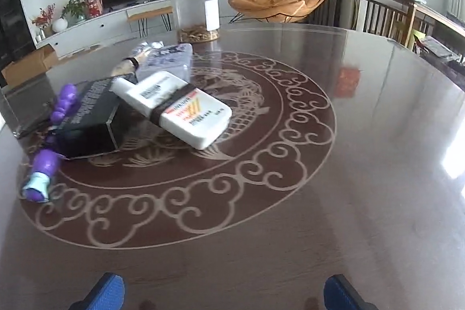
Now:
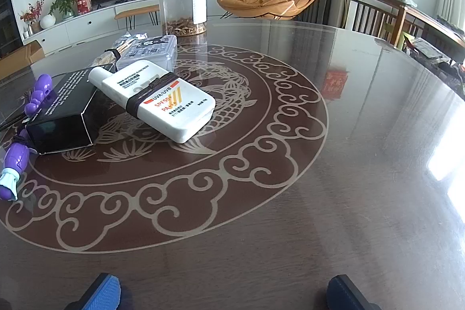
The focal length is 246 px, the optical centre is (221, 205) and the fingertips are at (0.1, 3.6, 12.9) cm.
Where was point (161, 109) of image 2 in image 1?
[182, 119]
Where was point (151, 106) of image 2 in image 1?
[172, 115]
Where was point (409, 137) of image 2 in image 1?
[418, 138]
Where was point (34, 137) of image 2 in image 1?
[61, 144]
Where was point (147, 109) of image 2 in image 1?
[168, 119]
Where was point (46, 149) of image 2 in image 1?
[73, 154]
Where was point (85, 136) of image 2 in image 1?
[111, 143]
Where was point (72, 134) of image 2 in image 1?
[98, 141]
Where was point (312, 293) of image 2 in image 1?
[319, 283]
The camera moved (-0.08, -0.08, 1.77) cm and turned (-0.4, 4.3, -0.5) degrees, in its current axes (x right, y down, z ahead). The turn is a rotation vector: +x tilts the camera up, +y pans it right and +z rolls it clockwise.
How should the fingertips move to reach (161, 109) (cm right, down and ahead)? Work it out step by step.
In image 1: (182, 119)
Lens distortion: small
Without the rotation = (182, 119) rotated by (0.4, -4.3, 0.5) degrees = (163, 115)
Parallax in y = 115 - 109 = 6 px, too small to triangulate
Estimated depth ~ 17.4 cm
Right of the camera ~ -4.6 cm
Down from the camera ~ -7.3 cm
Offset = (right, down, depth) - fingertips = (-4.6, -7.3, 17.4) - (0.1, 3.6, 12.9) = (-4.7, -10.9, 4.5) cm
If I closed now, would that point be between the fingertips? no
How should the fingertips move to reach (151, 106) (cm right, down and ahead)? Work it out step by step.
In image 1: (172, 115)
Lens distortion: too large to triangulate
Estimated depth ~ 17.2 cm
Right of the camera ~ -5.4 cm
Down from the camera ~ -7.6 cm
Offset = (right, down, depth) - fingertips = (-5.4, -7.6, 17.2) - (0.1, 3.6, 12.9) = (-5.5, -11.2, 4.3) cm
If I closed now, would that point be between the fingertips? no
